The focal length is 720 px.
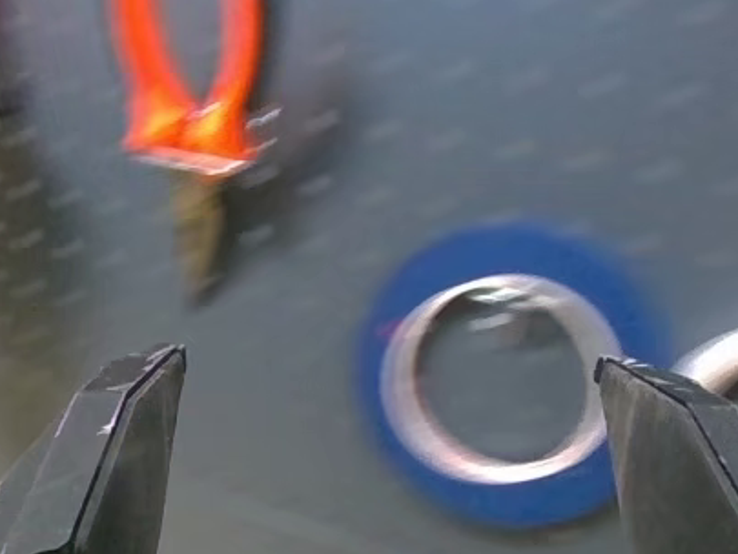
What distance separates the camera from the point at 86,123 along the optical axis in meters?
0.32

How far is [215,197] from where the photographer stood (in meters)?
0.29

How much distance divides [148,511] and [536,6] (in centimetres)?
21.2

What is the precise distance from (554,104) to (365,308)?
10.4cm

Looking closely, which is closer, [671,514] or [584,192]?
[671,514]

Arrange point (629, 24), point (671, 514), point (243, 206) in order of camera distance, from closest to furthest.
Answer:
point (671, 514) < point (629, 24) < point (243, 206)

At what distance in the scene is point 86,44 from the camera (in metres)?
0.31

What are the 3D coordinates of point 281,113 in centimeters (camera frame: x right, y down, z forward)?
(-3.4, -6.3, 28.7)

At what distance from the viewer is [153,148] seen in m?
0.27

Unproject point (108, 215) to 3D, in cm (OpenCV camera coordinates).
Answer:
(-11.9, -2.8, 32.8)

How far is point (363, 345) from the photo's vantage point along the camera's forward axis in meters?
0.28

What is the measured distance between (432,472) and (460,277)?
79 mm

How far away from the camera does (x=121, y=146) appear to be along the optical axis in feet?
1.04

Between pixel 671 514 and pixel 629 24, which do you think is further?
pixel 629 24

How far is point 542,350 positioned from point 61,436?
0.671 ft

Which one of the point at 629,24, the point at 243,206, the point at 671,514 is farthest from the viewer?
the point at 243,206

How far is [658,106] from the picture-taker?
0.796 feet

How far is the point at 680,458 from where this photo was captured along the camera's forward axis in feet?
0.33

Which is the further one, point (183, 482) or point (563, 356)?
point (183, 482)

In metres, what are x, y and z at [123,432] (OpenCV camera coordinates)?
(-0.031, 0.020, 0.090)

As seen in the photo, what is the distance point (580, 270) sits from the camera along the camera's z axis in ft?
0.81

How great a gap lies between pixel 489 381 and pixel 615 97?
0.11 meters

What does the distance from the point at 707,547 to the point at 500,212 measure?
0.607 ft
